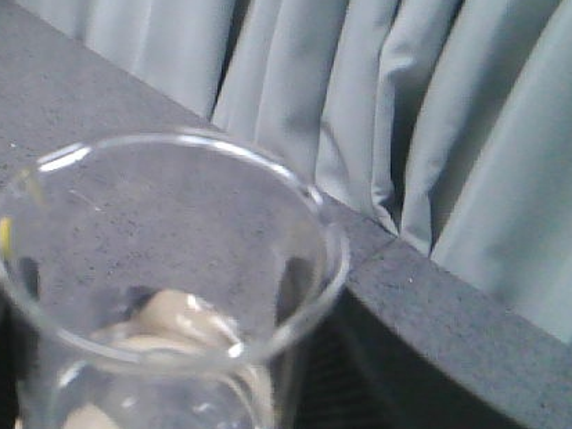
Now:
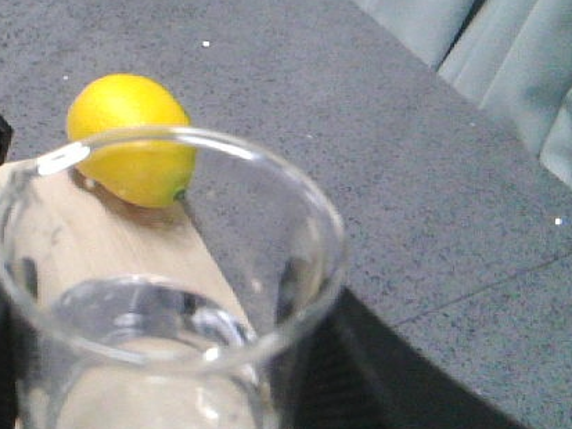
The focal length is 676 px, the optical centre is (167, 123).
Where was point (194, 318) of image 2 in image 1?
moved
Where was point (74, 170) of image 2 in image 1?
moved
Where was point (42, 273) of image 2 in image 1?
moved
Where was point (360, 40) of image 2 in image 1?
[133, 104]
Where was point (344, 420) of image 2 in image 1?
on the gripper
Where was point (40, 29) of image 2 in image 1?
out of view
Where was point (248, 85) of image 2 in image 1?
[19, 168]
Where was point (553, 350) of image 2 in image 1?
hidden
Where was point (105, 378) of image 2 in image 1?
moved
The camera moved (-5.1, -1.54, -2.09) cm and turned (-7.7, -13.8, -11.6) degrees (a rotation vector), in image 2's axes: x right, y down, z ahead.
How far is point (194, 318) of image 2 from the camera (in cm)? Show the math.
Same point in image 1: it moved, so can't triangulate
Estimated depth ≈ 12.8 cm
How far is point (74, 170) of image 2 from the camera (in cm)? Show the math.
Same point in image 1: it moved, so can't triangulate
Estimated depth ≈ 11.0 cm
